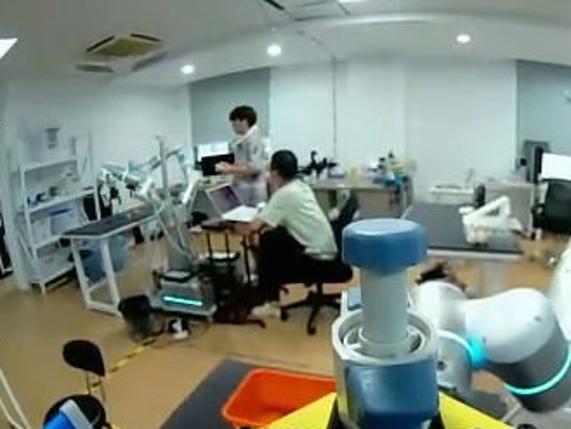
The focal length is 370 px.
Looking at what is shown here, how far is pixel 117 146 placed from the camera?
5.145 metres

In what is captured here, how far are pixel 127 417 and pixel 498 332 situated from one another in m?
2.032

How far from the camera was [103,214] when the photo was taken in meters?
4.869

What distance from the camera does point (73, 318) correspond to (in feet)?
9.820

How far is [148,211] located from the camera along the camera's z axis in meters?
3.538

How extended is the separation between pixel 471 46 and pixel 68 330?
17.718 ft

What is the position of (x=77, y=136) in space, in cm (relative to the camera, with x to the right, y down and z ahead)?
(-294.5, -112.6, 445.5)

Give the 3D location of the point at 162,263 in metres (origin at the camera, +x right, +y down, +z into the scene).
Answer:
(-1.556, 0.552, 4.400)

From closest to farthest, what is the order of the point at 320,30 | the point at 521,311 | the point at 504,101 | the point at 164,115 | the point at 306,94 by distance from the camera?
the point at 521,311 < the point at 320,30 < the point at 504,101 < the point at 306,94 < the point at 164,115

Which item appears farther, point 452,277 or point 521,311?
point 452,277

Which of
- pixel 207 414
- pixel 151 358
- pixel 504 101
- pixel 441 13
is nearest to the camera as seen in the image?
pixel 207 414

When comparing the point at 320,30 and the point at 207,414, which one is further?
the point at 320,30

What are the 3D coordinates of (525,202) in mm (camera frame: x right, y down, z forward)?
(2986, -225, 3959)

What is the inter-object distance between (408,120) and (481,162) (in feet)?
3.960

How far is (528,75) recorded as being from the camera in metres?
4.150

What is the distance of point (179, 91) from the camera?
6.391 meters

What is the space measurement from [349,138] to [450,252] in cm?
382.4

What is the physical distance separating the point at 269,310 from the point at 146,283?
164.5 cm

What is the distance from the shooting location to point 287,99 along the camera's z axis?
569.5 centimetres

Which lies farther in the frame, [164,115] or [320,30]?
[164,115]

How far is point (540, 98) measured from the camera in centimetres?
413.8

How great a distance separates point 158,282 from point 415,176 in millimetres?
3731

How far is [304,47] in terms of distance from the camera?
4552 mm
